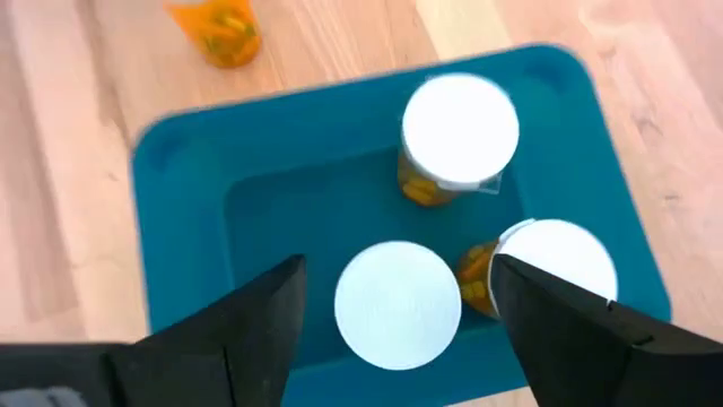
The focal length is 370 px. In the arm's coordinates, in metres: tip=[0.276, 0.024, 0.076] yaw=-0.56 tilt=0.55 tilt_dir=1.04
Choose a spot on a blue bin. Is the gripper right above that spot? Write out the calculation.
Blue bin: at (264, 174)
Going straight down, the gripper lands at: (393, 268)
Gap right in the picture ~ -0.067 m
Gap up in the picture ~ 0.052 m
Picture right, in the arm's axes = (cos(yaw), sin(yaw)) = (cos(-0.56), sin(-0.56)) = (0.847, -0.531)
Picture up, in the arm's axes = (-sin(yaw), cos(yaw)) = (0.531, 0.847)
Move = gap right * picture right + gap up * picture up = -0.067 * (0.847, -0.531) + 0.052 * (0.531, 0.847) = (-0.029, 0.080) m
New position = tip + move = (0.276, 0.024) + (-0.029, 0.080) = (0.247, 0.104) m
Length of the move = sqrt((-0.029)**2 + 0.080**2) = 0.085 m
Lined up (within 0.02 m)? 0.085 >= 0.02, so no
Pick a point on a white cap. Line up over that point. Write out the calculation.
White cap: at (398, 301)
Going straight down, the gripper lands at: (393, 268)
Gap right in the picture ~ 0.001 m
Gap up in the picture ~ -0.011 m
Picture right, in the arm's axes = (cos(yaw), sin(yaw)) = (cos(-0.56), sin(-0.56)) = (0.847, -0.531)
Picture up, in the arm's axes = (-sin(yaw), cos(yaw)) = (0.531, 0.847)
Move = gap right * picture right + gap up * picture up = 0.001 * (0.847, -0.531) + (-0.011) * (0.531, 0.847) = (-0.005, -0.010) m
New position = tip + move = (0.276, 0.024) + (-0.005, -0.010) = (0.271, 0.014) m
Length of the move = sqrt((-0.005)**2 + (-0.010)**2) = 0.011 m
Lined up already (within 0.02 m)? 0.011 < 0.02, so yes
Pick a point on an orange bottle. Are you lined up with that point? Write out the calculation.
Orange bottle: at (217, 22)
Going straight down, the gripper lands at: (393, 268)
Gap right in the picture ~ -0.083 m
Gap up in the picture ~ 0.120 m
Picture right, in the arm's axes = (cos(yaw), sin(yaw)) = (cos(-0.56), sin(-0.56)) = (0.847, -0.531)
Picture up, in the arm's axes = (-sin(yaw), cos(yaw)) = (0.531, 0.847)
Move = gap right * picture right + gap up * picture up = -0.083 * (0.847, -0.531) + 0.120 * (0.531, 0.847) = (-0.007, 0.146) m
New position = tip + move = (0.276, 0.024) + (-0.007, 0.146) = (0.269, 0.170) m
Length of the move = sqrt((-0.007)**2 + 0.146**2) = 0.146 m
Lined up (within 0.02 m)? 0.146 >= 0.02, so no
